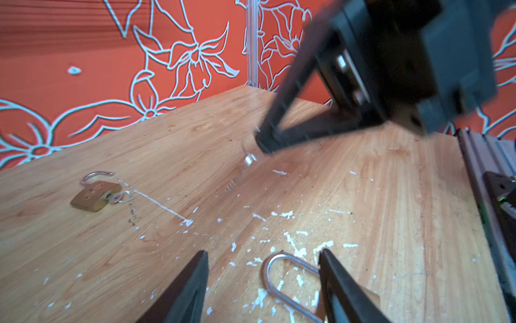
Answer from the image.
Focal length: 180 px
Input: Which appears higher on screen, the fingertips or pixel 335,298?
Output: The fingertips.
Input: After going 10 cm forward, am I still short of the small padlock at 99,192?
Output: Yes.
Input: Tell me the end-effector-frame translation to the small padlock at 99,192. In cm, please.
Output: left: 24.8 / down: 8.4 / forward: 16.6
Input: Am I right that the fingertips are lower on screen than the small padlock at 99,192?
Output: Yes.
